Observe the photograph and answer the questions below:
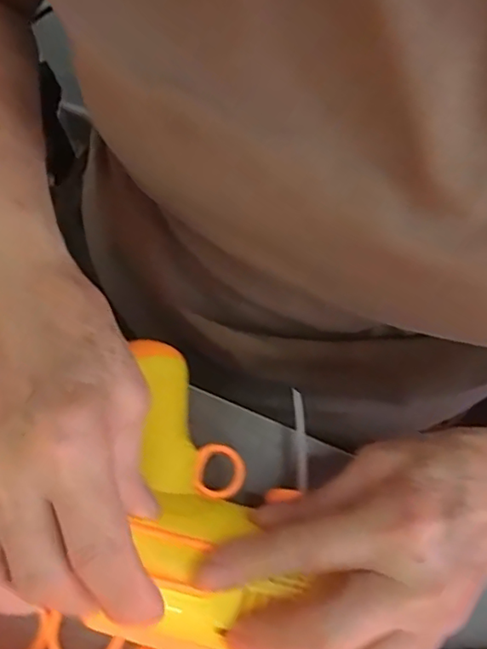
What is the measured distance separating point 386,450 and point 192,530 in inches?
3.34

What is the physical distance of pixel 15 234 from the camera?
210 millimetres

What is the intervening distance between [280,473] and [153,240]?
14.1 cm

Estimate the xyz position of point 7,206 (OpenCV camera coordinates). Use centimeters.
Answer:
(-9.0, -4.5, 21.4)

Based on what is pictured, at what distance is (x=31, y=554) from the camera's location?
17.4cm

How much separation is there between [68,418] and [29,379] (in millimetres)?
20

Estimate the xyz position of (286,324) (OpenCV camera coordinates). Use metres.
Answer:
(0.021, 0.000, 0.299)

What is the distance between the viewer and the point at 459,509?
0.210m

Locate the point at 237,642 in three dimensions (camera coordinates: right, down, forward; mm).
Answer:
(-3, 118, 214)

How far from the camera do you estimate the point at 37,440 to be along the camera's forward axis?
16.7cm

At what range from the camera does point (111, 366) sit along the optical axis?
19.6cm

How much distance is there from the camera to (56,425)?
169 mm

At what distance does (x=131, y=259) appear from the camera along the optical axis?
320mm

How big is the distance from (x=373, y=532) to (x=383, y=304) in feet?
0.271

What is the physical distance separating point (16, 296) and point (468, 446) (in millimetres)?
181

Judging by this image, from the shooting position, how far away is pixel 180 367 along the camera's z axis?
0.282 meters

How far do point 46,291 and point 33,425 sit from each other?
5.3 cm

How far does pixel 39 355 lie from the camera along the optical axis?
7.22 inches
